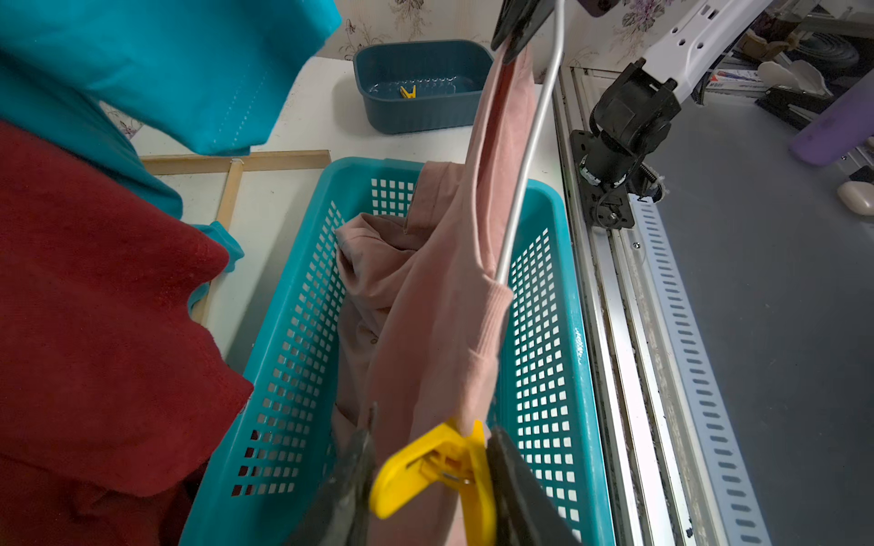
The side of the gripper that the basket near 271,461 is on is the left.
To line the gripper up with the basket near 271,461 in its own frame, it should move 127 millimeters left and 150 millimeters down.
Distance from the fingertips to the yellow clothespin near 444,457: 7 millimeters.
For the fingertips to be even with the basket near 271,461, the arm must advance 90 millimeters.
